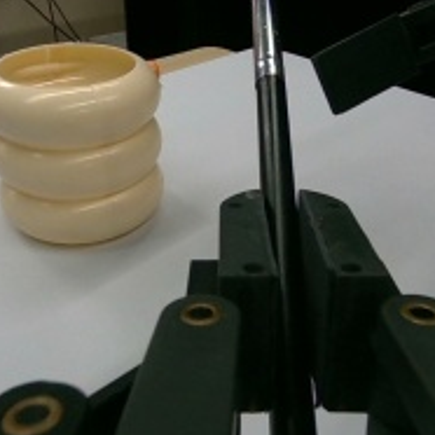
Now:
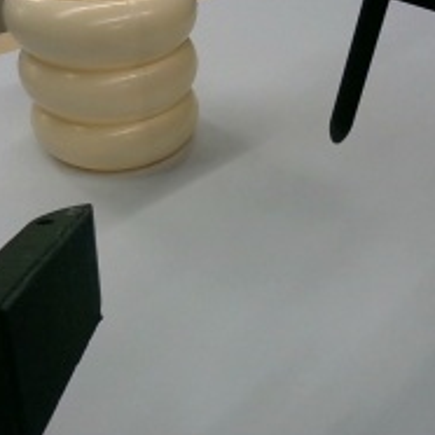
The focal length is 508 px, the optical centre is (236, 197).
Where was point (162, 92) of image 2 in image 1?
[126, 170]
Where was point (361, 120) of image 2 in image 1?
hidden
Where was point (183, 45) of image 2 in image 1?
[147, 125]
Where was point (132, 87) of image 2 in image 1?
[96, 166]
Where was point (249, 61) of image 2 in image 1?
[215, 134]
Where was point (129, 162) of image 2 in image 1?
[94, 236]
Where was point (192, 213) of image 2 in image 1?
[155, 287]
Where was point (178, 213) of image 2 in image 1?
[141, 287]
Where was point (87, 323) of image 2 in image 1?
on the gripper
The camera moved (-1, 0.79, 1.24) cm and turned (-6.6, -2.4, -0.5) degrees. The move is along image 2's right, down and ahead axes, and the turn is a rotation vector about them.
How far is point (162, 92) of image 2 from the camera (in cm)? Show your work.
In image 1: (126, 170)
Lens distortion: small
With the camera's turn undone = (126, 170) rotated by (6.6, 2.4, 0.5) degrees = (147, 110)
Disparity in y = 110 - 92 = 18 px
Pixels from centre = 110 - 197 = -87 px
Depth = (focal length × move down - pixels from centre × move ahead) / disparity = (508 × 0.79 - (-87) × 1.24) / 18 = (401.32 - (-107.88)) / 18 = 509.2 / 18 = 28.3 cm
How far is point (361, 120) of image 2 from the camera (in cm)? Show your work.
In image 1: hidden, so can't triangulate
Depth by eye ≈ 36.1 cm
